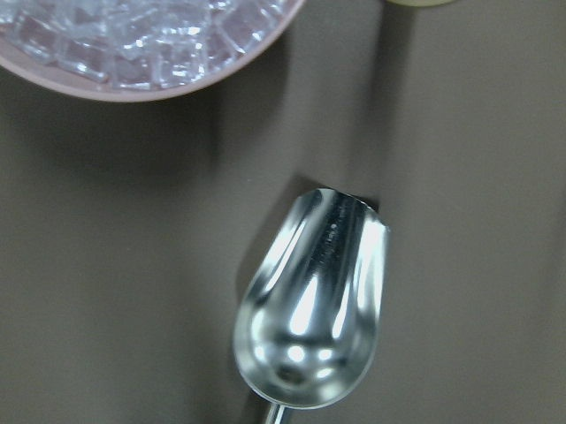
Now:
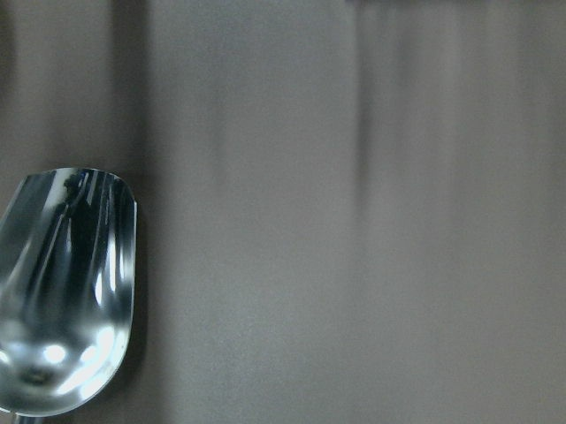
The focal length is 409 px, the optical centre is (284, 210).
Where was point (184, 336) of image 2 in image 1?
[396, 347]
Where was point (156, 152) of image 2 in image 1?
[398, 182]
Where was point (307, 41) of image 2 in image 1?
[542, 95]
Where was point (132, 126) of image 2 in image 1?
[381, 158]
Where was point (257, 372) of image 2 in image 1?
[453, 383]
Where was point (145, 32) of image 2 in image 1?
[405, 74]
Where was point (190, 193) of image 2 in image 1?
[421, 221]
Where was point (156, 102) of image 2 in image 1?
[405, 137]
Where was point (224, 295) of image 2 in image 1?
[435, 314]
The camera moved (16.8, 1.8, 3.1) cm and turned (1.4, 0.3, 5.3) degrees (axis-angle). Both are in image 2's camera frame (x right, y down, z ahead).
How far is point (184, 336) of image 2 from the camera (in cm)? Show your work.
Same point in image 1: (396, 347)
Lens distortion: small
With the camera's turn undone = (396, 347) rotated by (-1.4, -0.3, -5.3) degrees = (407, 347)
Parallax in x = 407 − 184 = 223 px
Pixels from centre = 407 − 284 = 123 px
Depth = (focal length × move right − pixels from centre × move ahead) / parallax = (409 × 16.8 − 123 × 3.1) / 223 = (6871.2 − 381.3) / 223 = 6489.9 / 223 = 29.1 cm
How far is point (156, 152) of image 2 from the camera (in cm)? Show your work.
Same point in image 1: (398, 182)
Lens distortion: small
With the camera's turn undone = (398, 182) rotated by (-1.4, -0.3, -5.3) degrees = (393, 182)
Parallax in x = 393 − 156 = 237 px
Pixels from centre = 393 − 284 = 109 px
Depth = (focal length × move right − pixels from centre × move ahead) / parallax = (409 × 16.8 − 109 × 3.1) / 237 = (6871.2 − 337.9) / 237 = 6533.3 / 237 = 27.6 cm
